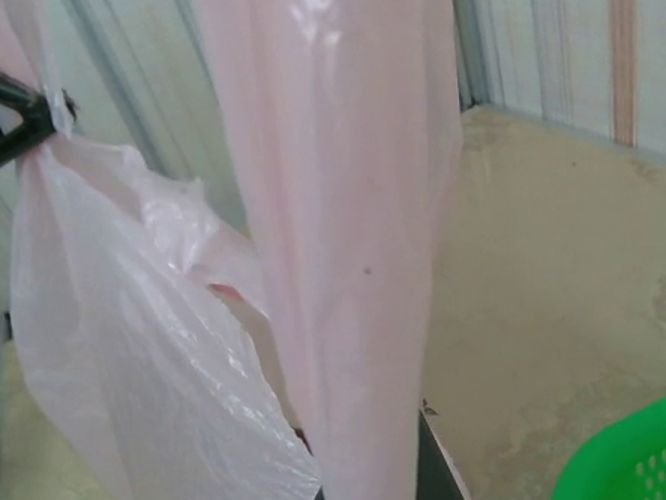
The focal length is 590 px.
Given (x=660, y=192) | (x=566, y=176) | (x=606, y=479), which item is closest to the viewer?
(x=606, y=479)

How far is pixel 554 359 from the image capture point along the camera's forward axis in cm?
44.9

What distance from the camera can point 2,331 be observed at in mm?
754

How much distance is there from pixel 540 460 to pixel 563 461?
1.5 cm

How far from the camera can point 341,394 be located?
6.8 centimetres

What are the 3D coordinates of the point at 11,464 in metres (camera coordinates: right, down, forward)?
(-0.283, 0.189, 0.548)

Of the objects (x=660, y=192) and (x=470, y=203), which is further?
(x=470, y=203)

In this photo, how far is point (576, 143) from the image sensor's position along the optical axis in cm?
70.3

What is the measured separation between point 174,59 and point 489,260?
0.466 meters

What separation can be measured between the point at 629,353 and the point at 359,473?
0.429 m

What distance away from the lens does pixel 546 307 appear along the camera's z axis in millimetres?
497

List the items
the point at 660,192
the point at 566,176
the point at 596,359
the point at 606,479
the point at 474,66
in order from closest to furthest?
1. the point at 606,479
2. the point at 596,359
3. the point at 660,192
4. the point at 566,176
5. the point at 474,66

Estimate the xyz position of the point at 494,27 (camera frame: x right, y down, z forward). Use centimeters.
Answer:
(23.2, -32.0, 82.6)

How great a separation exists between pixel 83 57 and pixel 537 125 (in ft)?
1.881

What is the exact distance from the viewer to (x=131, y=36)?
722 mm

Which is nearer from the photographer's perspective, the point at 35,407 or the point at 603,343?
the point at 603,343

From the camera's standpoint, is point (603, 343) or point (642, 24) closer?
point (603, 343)

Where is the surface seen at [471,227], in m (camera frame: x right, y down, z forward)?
(0.150, -0.024, 0.627)

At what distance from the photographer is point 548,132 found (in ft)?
2.450

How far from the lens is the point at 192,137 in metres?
0.800

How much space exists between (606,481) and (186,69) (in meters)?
0.675

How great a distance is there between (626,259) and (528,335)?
0.410 feet

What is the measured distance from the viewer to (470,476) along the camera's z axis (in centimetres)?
39.3
